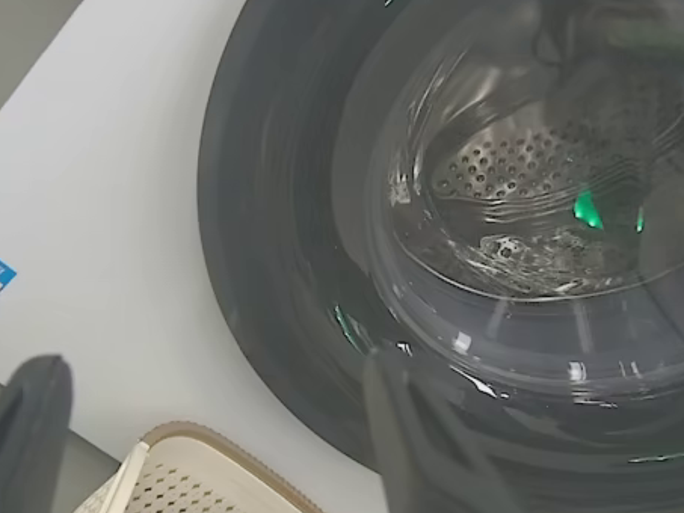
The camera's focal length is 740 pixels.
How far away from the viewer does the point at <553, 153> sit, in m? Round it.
0.48 metres
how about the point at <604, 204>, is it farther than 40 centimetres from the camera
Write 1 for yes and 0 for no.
1
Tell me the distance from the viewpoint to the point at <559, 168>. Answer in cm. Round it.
49 centimetres
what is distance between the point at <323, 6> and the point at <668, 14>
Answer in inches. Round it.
8 inches
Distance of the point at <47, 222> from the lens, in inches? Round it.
18 inches
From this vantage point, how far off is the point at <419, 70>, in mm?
412 millimetres
